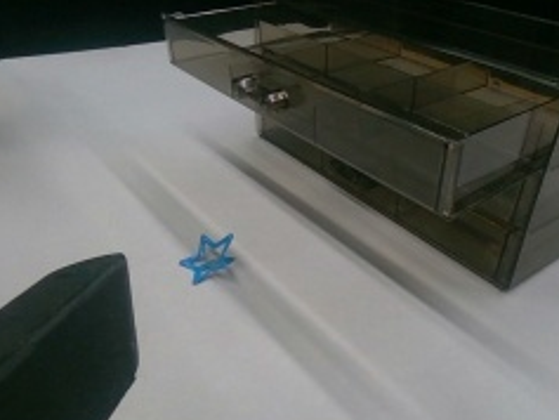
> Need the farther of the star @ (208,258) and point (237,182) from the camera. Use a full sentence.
Of the two, the star @ (208,258) and point (237,182), the farther is point (237,182).
